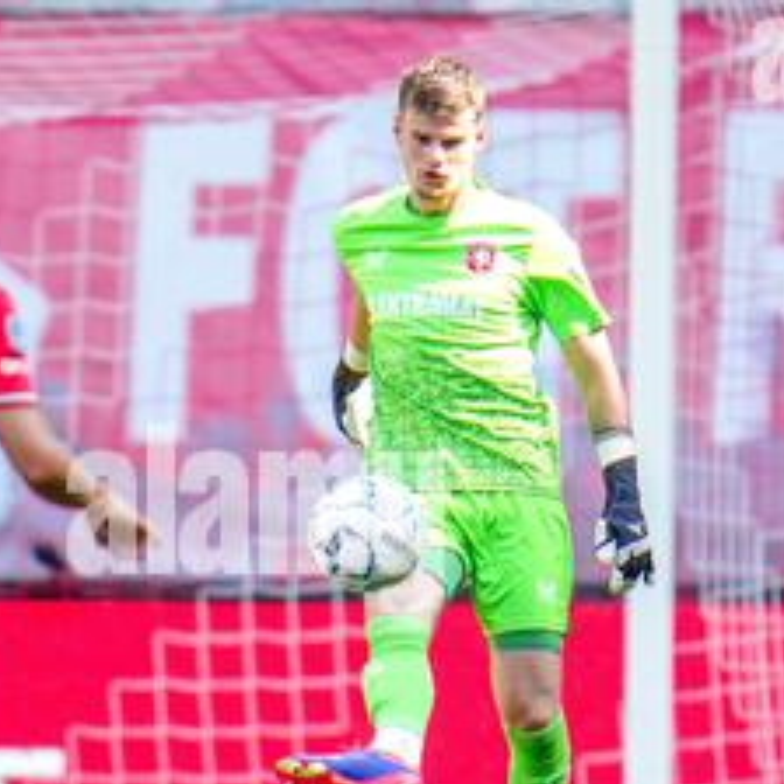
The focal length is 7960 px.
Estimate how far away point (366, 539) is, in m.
18.500
